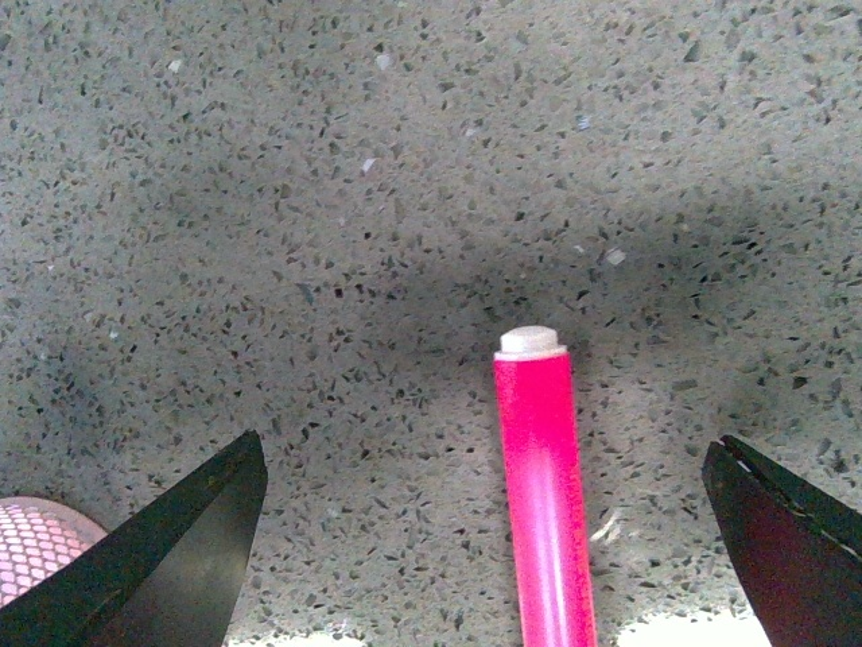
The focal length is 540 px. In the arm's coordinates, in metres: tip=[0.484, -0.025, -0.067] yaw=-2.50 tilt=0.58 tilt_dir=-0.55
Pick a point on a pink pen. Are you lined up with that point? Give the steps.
Pink pen: at (531, 363)
Where the gripper would land: (487, 431)
Gap right in the picture ≈ 0.010 m
Gap up in the picture ≈ 0.016 m
Picture right, in the arm's axes = (cos(yaw), sin(yaw)) = (cos(-2.50), sin(-2.50)) = (-0.801, -0.598)
Picture up, in the arm's axes = (-sin(yaw), cos(yaw)) = (0.598, -0.801)
Move = gap right × picture right + gap up × picture up = 0.010 × (-0.801, -0.598) + 0.016 × (0.598, -0.801) = (0.002, -0.019) m
New position = tip + move = (0.484, -0.025) + (0.002, -0.019) = (0.486, -0.044) m
Distance to move = √(0.002² + (-0.019)²) = 0.019 m
Lined up (within 0.02 m)? 0.019 < 0.02, so yes
